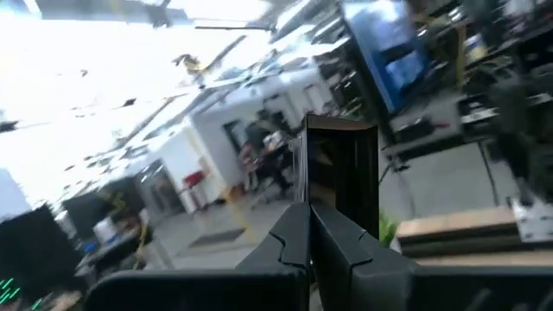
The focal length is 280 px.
[request] What depth does the camera see the spot at pixel (130, 223) at?
[reply] 2.55 m.
[request] which is nearer, the spot at pixel (54, 95) or the spot at pixel (189, 71)
[reply] The spot at pixel (54, 95).
[request] Between the spot at pixel (54, 95) and the spot at pixel (37, 231), how far is it?
[reply] 1.74 m.
[request] Tell me how far into the scene the spot at pixel (252, 57) sits, measured from the camera.
[reply] 4.89 m.
[request] the depth at the spot at pixel (343, 167)?
[reply] 0.14 m.
[request] Camera-to-spot at pixel (76, 288) range?
[reply] 2.45 m.
[request] How far away does the spot at pixel (37, 231) sit from the point where this was shot?
[reply] 2.51 m.
